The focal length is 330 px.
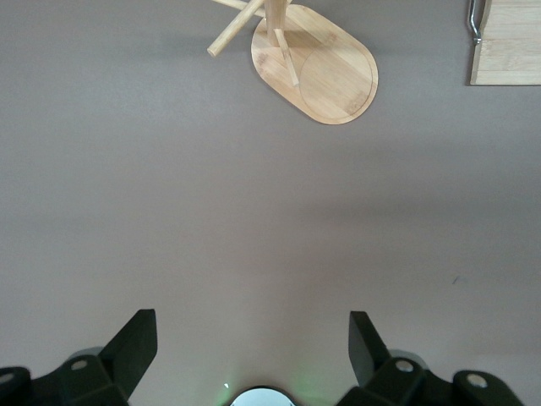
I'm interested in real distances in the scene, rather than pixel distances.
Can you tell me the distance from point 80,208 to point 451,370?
0.821 m

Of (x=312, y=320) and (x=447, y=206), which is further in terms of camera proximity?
(x=312, y=320)

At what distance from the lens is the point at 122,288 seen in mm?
645

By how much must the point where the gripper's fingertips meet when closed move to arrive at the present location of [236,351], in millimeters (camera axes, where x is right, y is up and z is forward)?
(-67, -241, 519)

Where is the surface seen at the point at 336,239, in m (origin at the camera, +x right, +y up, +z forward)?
(0.120, -0.062, 0.617)

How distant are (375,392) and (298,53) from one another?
0.525 meters

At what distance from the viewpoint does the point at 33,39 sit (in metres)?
0.528

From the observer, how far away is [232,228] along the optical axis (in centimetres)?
61.2

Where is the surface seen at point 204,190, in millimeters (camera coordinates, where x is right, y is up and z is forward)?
(-123, 29, 593)

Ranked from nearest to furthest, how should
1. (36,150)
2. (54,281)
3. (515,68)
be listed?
(515,68)
(36,150)
(54,281)

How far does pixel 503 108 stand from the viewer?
554mm

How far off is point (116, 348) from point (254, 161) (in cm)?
48.1

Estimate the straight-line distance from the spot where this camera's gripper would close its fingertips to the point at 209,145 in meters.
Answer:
0.453

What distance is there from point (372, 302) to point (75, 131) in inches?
25.03

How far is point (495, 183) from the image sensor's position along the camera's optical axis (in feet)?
1.926

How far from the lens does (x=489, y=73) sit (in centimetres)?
52.4

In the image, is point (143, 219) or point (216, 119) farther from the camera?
point (143, 219)

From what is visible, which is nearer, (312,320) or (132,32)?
(132,32)

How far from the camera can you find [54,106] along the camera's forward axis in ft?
1.821

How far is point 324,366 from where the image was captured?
2.272ft

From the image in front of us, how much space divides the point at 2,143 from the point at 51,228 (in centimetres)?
16.9

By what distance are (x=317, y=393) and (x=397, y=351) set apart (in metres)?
0.197

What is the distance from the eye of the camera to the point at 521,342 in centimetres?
67.4

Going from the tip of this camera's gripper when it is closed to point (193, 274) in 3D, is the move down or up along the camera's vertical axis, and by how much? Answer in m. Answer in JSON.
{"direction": "down", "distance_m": 0.070}

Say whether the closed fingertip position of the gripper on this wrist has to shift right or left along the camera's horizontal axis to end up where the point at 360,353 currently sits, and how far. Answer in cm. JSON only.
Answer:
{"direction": "right", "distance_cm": 4.5}

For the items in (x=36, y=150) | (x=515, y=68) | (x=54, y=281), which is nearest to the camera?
(x=515, y=68)

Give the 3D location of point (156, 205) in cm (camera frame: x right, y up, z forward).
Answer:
(-21.4, 0.3, 60.0)
